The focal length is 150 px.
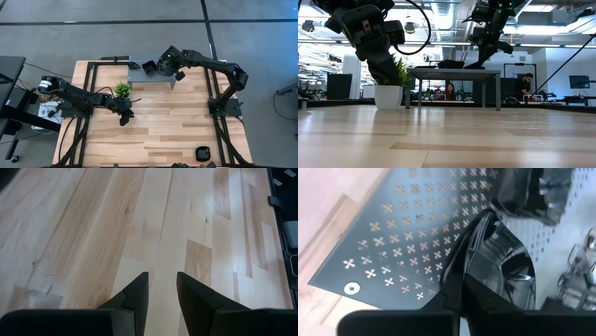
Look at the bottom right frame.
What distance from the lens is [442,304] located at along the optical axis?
0.062 meters

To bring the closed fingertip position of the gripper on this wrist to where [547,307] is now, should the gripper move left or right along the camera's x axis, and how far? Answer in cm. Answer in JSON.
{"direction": "right", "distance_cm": 147.5}

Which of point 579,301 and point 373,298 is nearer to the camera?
point 373,298

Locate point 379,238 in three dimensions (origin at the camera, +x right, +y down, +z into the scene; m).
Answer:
(-0.049, -0.011, 0.111)

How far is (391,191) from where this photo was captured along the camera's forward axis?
107mm

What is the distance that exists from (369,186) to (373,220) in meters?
0.141

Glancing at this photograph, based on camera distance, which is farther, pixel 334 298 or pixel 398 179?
pixel 334 298

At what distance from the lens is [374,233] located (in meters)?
0.108

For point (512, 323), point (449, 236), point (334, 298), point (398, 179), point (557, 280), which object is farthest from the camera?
point (557, 280)

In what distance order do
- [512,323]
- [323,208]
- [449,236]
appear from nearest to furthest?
[512,323] < [449,236] < [323,208]

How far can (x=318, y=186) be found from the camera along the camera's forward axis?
7.41 inches

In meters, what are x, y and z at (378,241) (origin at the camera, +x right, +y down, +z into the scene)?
(-0.050, -0.008, 0.111)

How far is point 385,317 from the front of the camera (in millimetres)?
35

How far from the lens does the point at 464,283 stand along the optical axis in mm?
89

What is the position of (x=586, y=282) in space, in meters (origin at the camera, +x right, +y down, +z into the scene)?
(2.533, 0.533, 2.709)

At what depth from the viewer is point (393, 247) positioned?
0.116 meters

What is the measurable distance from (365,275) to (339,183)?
0.524ft

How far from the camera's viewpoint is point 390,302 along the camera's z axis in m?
0.125

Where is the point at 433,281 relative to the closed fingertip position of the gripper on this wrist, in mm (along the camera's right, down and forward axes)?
(-23, 7, 30)

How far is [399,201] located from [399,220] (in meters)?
0.014

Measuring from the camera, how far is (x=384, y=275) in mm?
118

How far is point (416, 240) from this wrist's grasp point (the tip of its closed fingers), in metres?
0.048

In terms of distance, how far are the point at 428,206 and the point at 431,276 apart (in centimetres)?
6.1

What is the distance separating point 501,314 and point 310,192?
251 millimetres

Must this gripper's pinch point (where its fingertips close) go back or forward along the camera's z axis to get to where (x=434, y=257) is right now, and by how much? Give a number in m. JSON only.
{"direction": "forward", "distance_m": 0.024}

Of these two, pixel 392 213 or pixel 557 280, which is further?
pixel 557 280
